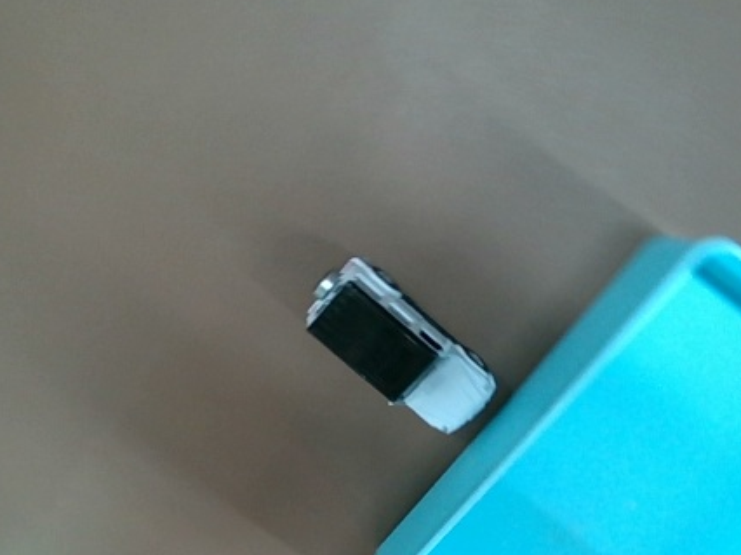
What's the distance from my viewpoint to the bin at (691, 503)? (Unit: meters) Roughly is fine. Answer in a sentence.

From the viewpoint of this photo, the bin at (691, 503) is 0.46m away.

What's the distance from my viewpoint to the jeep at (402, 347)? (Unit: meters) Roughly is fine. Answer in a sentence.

From the viewpoint of this photo, the jeep at (402, 347) is 0.40m away.

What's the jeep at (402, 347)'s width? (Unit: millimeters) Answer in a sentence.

The real width of the jeep at (402, 347) is roughly 53mm.

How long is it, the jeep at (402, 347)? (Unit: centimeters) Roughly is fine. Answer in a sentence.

The span of the jeep at (402, 347) along its longest direction is 13cm.

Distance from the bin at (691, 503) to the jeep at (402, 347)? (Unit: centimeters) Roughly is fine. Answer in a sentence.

The bin at (691, 503) lies at a distance from the jeep at (402, 347) of about 24cm.

